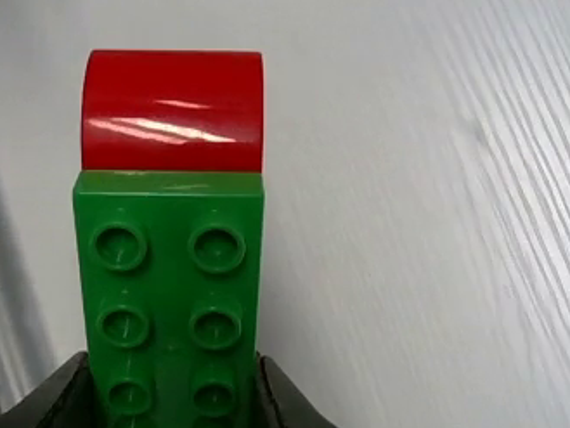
> How far is the spot at (291, 255) from me, looking through this camera? Reply in plain English.
It's 0.290 meters away.
> Depth comparison between the spot at (47, 142) and the spot at (541, 330): which is farther? Reply in plain English.
That would be the spot at (47, 142).
> camera to the spot at (0, 59) distance pls
Reply in plain English.
Somewhere near 0.332 meters.
> Is the spot at (314, 73) out past 0.2 meters from the camera? Answer yes or no.
yes
> How far apart, point to point, are the spot at (291, 255) and the spot at (314, 73)? Reply in plain English.
That's roughly 0.077 meters.
